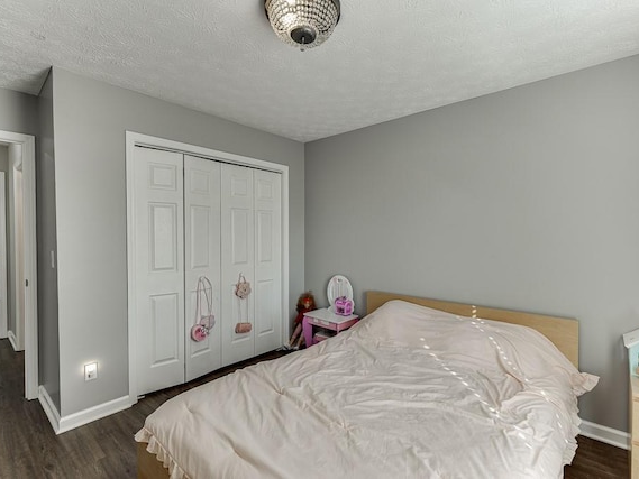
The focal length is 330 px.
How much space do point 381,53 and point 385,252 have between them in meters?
1.76

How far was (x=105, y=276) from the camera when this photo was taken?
245 cm

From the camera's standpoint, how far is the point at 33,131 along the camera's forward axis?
8.66 feet

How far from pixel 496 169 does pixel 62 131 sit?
10.2 feet

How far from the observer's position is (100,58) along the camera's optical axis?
209 centimetres

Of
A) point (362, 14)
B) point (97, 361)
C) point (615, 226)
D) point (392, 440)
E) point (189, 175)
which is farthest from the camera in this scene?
point (189, 175)

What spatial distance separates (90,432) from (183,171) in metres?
2.05

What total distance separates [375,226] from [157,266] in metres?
2.01

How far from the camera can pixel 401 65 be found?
82.9 inches

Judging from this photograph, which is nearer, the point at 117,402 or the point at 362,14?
the point at 362,14

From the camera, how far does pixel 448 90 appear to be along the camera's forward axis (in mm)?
2454

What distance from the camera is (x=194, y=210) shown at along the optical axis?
2.98 meters

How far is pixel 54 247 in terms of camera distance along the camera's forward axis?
2.32 meters

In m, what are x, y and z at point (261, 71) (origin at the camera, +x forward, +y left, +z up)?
(2.20, 0.39, 1.13)

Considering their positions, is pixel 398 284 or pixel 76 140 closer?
pixel 76 140

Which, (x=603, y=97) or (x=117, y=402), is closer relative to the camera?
(x=603, y=97)

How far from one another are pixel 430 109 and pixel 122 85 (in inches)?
96.9

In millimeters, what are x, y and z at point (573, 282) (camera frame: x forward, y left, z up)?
(2167, -1717, -288)

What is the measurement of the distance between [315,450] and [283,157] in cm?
304

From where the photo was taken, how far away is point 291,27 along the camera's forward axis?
1519mm

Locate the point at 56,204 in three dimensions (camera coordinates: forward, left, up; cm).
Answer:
(225, 178, 24)

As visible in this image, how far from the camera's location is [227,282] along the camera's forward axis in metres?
3.25

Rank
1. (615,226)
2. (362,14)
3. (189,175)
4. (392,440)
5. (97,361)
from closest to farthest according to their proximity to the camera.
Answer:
(392,440), (362,14), (615,226), (97,361), (189,175)
